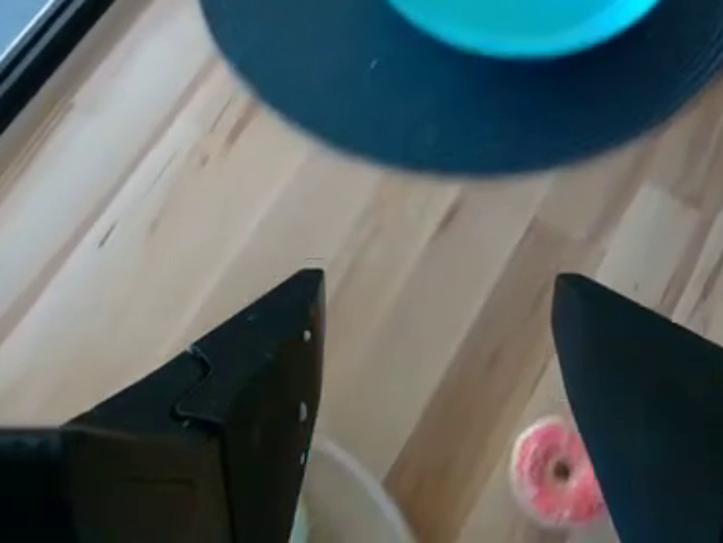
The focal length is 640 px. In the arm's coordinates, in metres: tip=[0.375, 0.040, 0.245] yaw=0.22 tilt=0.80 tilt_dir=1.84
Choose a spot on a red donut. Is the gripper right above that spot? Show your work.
Red donut: pixel (556, 492)
Spot straight below the gripper: (440, 437)
Gap right in the picture ≈ 0.055 m
Gap up in the picture ≈ -0.027 m
Picture right, in the arm's axes = (cos(yaw), sin(yaw)) = (cos(0.22), sin(0.22)) = (0.976, 0.218)
Picture up, in the arm's axes = (-sin(yaw), cos(yaw)) = (-0.218, 0.976)
Move = gap right * picture right + gap up * picture up = 0.055 * (0.976, 0.218) + (-0.027) * (-0.218, 0.976) = (0.060, -0.014) m
Target = tip + move = (0.375, 0.040) + (0.060, -0.014) = (0.435, 0.026) m
Distance to move = sqrt(0.060^2 + (-0.014)^2) = 0.062 m
Lined up (within 0.02 m)? 0.062 >= 0.02, so no
